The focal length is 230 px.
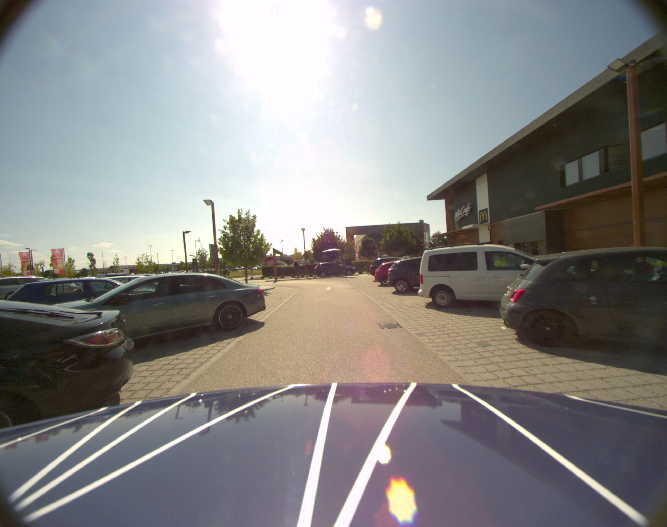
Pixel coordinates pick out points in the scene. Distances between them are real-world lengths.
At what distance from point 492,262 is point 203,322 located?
831 centimetres

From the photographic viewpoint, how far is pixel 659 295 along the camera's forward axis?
3058mm

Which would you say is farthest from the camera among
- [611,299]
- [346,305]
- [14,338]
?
[346,305]

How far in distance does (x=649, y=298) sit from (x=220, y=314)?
7.29m

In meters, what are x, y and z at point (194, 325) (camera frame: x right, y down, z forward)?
(-3.08, 1.30, 5.15)

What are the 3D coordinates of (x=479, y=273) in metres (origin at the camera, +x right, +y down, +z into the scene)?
(3.93, 0.21, 6.35)

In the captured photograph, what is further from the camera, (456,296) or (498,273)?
(456,296)

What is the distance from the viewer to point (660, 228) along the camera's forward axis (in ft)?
34.1

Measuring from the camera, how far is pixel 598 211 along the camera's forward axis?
1274 cm

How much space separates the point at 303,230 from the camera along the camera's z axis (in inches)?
1122

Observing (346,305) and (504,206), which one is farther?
(504,206)

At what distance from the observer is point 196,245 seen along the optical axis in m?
34.2

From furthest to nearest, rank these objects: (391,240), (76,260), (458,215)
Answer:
1. (76,260)
2. (391,240)
3. (458,215)

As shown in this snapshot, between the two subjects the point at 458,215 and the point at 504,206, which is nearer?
the point at 504,206

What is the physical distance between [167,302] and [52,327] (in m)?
2.44

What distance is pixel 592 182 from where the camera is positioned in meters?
12.9

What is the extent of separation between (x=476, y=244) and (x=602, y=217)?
10.9 m

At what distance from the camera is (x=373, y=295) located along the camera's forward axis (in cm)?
1146

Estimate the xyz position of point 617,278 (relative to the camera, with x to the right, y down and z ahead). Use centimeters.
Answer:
(396, 17, 329)

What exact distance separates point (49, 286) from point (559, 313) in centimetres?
1273

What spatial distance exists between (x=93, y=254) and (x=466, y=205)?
214 ft

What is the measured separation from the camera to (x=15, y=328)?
7.52 ft

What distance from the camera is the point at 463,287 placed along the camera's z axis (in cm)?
659
